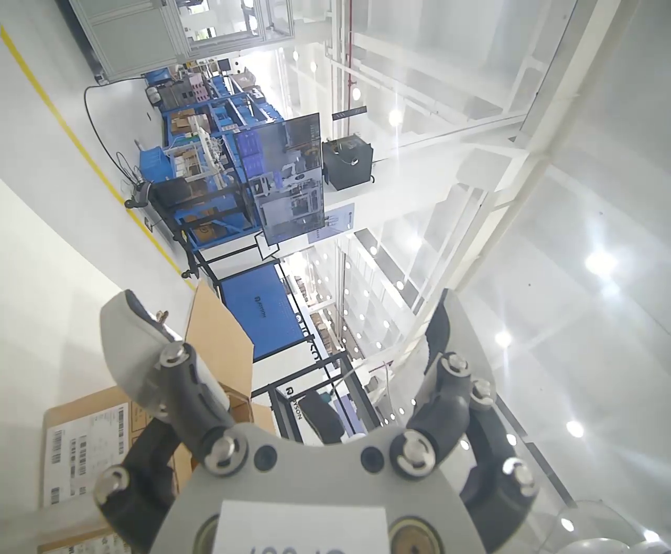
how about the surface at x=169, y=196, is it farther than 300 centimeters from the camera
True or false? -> false
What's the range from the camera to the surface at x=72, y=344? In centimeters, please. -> 32.6 centimeters
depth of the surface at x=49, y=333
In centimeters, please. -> 29.5 centimeters
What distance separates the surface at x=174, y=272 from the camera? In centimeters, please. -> 253.4 centimeters
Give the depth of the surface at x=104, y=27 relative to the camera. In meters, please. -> 1.710 meters
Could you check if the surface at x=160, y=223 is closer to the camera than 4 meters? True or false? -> true
